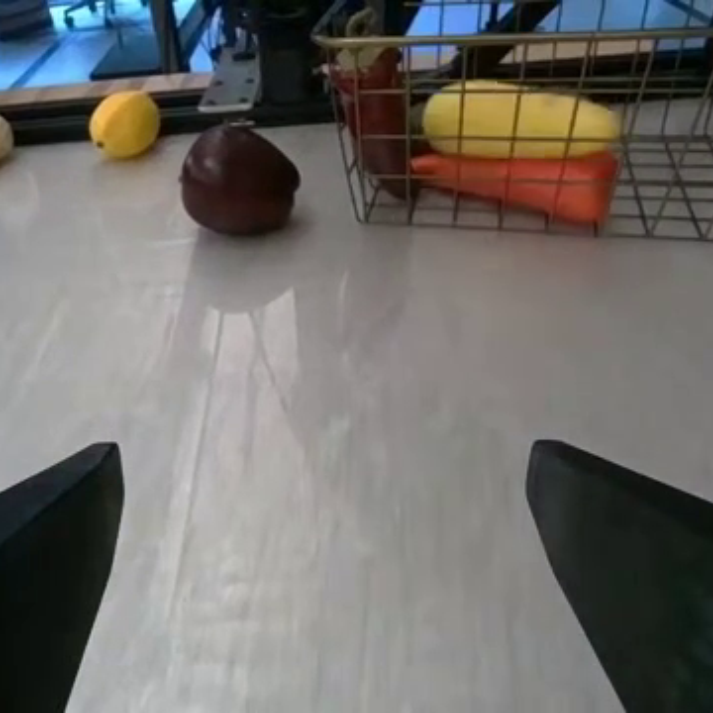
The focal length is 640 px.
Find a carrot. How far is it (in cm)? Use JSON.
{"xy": [561, 187], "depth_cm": 38.2}
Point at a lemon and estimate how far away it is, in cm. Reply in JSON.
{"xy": [125, 117], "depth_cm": 52.5}
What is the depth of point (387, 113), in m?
0.38
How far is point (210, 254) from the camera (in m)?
0.42
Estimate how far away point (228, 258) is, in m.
0.41
